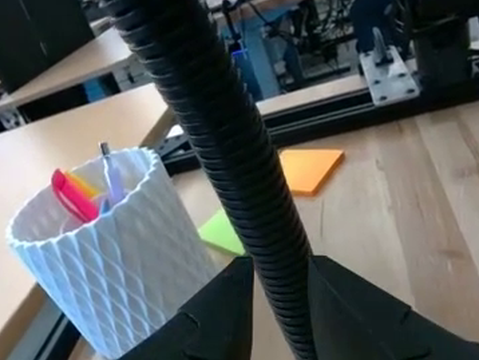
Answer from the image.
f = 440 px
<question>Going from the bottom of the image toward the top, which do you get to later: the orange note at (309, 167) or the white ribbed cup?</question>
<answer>the orange note</answer>
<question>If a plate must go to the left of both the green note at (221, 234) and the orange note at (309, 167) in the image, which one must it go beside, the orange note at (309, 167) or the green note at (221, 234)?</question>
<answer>the green note</answer>
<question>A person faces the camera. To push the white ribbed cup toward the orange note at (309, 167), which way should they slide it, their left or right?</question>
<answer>left</answer>
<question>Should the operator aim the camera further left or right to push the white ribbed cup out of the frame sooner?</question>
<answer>right</answer>
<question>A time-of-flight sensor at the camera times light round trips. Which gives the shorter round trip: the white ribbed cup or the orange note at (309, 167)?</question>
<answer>the white ribbed cup</answer>
